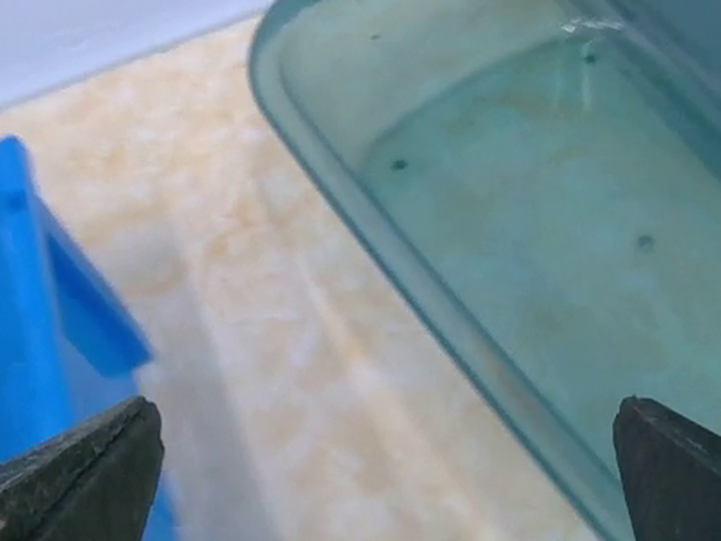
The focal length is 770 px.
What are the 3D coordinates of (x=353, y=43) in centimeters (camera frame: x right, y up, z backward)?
(-0.3, 11.3, -38.9)

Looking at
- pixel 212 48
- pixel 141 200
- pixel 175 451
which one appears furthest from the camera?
pixel 212 48

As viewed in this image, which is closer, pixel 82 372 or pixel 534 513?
pixel 82 372

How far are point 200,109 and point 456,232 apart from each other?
186 millimetres

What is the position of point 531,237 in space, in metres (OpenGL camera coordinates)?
(0.083, 0.016, -0.368)

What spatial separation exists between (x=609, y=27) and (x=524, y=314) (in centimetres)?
19.6

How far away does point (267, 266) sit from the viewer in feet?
1.279

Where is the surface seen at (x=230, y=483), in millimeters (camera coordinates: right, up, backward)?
(-54, -90, -324)

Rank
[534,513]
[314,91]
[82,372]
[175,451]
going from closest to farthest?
[82,372] < [534,513] < [175,451] < [314,91]

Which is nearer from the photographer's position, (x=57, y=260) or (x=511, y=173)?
(x=57, y=260)

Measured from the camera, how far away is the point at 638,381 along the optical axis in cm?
31.4

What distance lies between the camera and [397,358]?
344 mm

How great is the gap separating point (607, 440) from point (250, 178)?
0.235 meters

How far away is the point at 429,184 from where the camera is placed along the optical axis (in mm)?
398

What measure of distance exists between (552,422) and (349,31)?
240 mm

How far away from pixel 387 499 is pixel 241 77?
284mm

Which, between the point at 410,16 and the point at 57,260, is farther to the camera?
the point at 410,16

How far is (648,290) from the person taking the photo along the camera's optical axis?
33.8 centimetres

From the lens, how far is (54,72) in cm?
52.6

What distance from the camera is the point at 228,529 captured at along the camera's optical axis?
0.313 m

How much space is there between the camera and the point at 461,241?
374 mm

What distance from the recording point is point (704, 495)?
10.3cm

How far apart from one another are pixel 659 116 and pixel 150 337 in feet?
0.925
